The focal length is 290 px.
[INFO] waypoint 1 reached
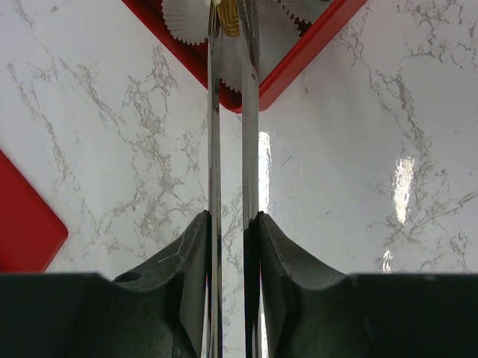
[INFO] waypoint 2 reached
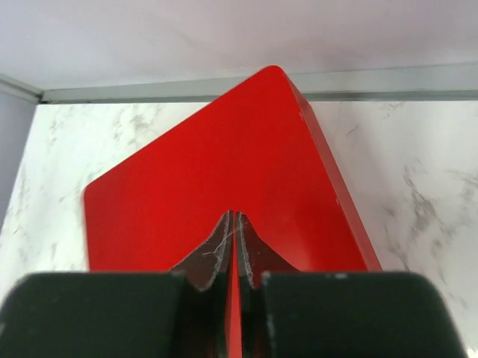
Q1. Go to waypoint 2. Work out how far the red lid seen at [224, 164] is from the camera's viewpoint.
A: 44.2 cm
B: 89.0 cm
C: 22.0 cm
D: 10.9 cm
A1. C

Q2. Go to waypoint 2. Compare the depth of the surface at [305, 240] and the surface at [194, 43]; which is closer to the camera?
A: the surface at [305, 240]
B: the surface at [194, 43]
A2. A

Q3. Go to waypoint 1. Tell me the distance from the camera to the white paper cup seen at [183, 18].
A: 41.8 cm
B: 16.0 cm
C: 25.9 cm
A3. C

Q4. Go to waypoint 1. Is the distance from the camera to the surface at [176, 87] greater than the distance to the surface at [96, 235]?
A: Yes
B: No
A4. B

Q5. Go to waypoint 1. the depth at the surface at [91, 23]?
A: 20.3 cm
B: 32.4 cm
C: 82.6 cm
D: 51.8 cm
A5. B

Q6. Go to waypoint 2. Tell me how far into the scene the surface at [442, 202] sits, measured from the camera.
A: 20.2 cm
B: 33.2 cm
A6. A

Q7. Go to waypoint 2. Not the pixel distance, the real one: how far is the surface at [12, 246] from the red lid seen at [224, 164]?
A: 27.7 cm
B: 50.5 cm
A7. B

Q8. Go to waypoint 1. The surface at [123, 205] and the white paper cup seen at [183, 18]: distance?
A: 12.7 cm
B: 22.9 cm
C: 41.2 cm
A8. B

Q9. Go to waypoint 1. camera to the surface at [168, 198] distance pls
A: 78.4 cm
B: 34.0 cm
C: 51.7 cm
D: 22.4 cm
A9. B

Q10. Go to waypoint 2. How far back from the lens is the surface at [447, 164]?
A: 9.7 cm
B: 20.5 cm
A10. B

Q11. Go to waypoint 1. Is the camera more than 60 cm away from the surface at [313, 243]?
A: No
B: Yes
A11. A

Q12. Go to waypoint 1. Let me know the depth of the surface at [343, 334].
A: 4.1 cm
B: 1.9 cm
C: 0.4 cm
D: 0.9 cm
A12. A

